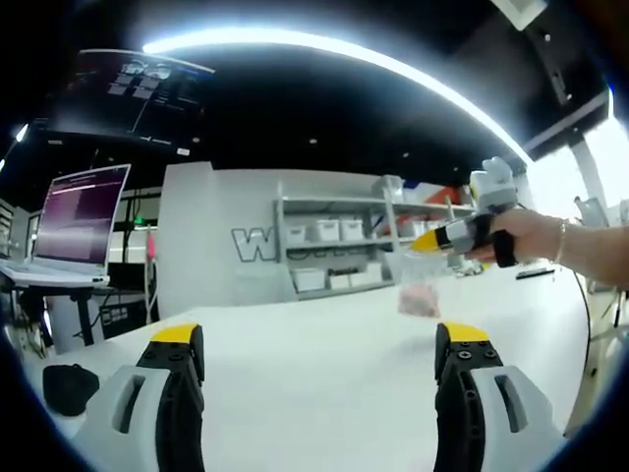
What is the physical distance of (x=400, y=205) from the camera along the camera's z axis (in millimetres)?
3087

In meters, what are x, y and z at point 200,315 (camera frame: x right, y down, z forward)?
(-0.507, 0.342, 0.752)

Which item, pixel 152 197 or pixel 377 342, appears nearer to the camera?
pixel 377 342

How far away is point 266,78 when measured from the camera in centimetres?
173.0

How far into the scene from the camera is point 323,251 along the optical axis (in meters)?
3.139

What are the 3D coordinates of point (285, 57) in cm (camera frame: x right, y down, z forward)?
(-33.2, -179.6, 151.6)

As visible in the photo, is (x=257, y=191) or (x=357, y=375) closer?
(x=357, y=375)

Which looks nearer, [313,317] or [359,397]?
[359,397]

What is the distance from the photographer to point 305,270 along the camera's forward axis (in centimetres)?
265.4

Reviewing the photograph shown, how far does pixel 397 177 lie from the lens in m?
3.226

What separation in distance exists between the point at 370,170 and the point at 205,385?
12.662ft

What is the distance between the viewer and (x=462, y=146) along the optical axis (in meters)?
2.936

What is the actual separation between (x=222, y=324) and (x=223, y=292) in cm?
217.2

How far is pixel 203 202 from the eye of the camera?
8.507 ft

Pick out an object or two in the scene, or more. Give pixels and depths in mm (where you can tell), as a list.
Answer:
- white tabletop (324, 392): 172 mm
- laptop (84, 217)
- resealable bag (420, 296): 268 mm

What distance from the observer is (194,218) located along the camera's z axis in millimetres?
2486

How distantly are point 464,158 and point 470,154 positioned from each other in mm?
167

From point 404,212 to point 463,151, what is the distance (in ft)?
5.983
